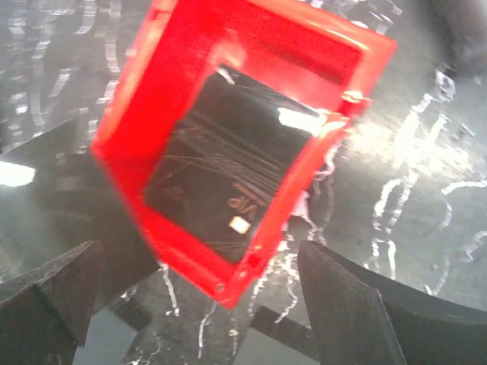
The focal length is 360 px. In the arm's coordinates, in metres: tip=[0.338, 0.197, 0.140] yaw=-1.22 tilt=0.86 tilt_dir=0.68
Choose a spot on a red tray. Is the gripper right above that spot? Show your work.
Red tray: at (192, 31)
Where the gripper would land: (254, 220)
Offset right in the picture: about -0.032 m
Offset up in the picture: about 0.119 m
Picture right, in the arm's axes = (cos(yaw), sin(yaw)) = (cos(-1.22), sin(-1.22)) = (0.344, -0.939)
Picture up, in the arm's axes = (-sin(yaw), cos(yaw)) = (0.939, 0.344)
Move = offset right * picture right + offset up * picture up = -0.032 * (0.344, -0.939) + 0.119 * (0.939, 0.344) = (0.101, 0.071) m
Target = tip + move = (0.338, 0.197) + (0.101, 0.071) = (0.439, 0.268) m
Length of the move = sqrt(0.101^2 + 0.071^2) = 0.123 m
Lined up (within 0.02 m)? 0.123 >= 0.02, so no
